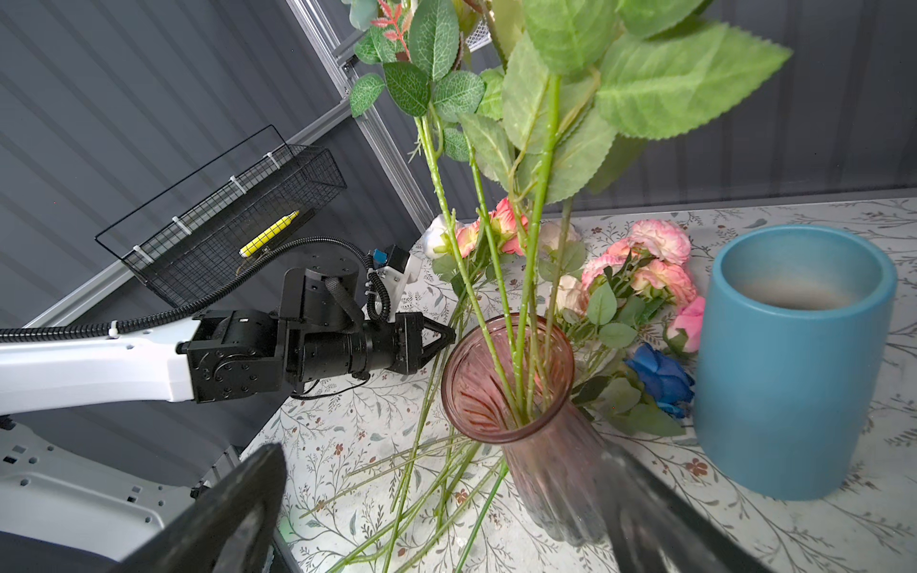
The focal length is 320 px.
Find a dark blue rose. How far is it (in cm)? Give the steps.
Pixel: (666, 380)
Edges: (648, 393), (680, 365)
Size in the image = √((680 − 648)² + (393 − 365)²) = 43 px
True size ≈ 4.1 cm
Distance = focal length × true size / size in the image = 320 × 4.1 / 43 = 30.5 cm
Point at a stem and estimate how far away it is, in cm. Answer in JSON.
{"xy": [488, 506], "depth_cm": 37.8}
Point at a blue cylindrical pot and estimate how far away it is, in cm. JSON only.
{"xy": [800, 297], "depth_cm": 21.7}
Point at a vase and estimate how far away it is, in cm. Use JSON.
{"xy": [552, 450], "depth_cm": 24.2}
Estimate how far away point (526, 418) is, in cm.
25.3
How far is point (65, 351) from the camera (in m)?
0.25
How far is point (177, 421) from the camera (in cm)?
64.4
